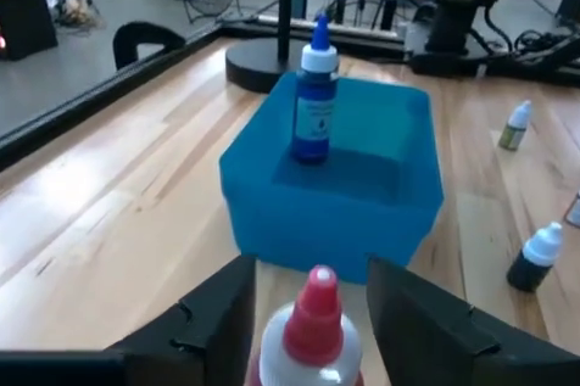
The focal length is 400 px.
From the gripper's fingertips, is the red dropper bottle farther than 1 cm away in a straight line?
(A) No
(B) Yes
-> (B)
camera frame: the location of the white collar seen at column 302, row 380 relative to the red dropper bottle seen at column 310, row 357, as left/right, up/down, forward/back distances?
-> Left 0.2 cm; down 0.6 cm; forward 0.1 cm
